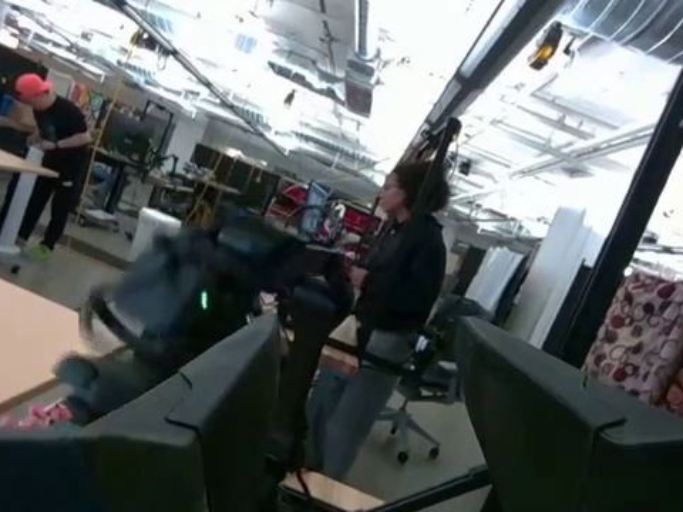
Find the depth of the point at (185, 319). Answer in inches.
12.2 in
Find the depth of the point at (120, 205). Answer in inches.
218.0 in
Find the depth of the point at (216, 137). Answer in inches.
220.5 in
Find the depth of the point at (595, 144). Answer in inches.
169.6 in
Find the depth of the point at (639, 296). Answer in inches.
124.7 in
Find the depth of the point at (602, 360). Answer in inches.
128.2 in
